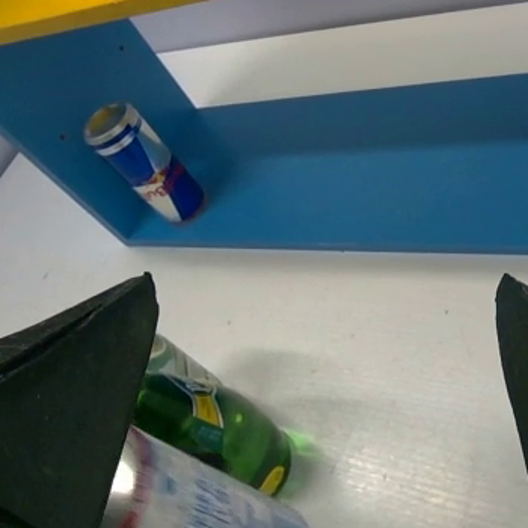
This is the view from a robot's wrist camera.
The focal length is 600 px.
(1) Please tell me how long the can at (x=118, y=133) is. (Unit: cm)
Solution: Estimated 14 centimeters.
